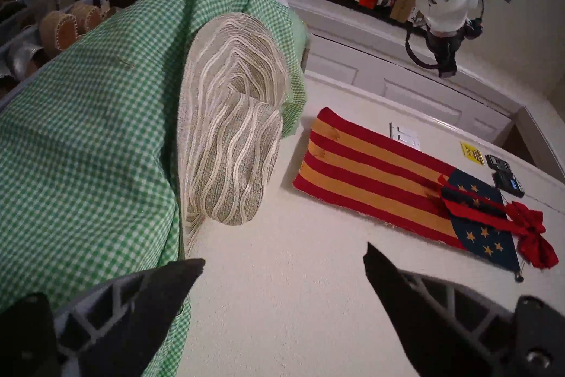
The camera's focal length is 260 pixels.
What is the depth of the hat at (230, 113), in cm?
32.8
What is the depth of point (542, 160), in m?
1.316
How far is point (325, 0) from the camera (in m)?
1.699
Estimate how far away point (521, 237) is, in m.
0.746
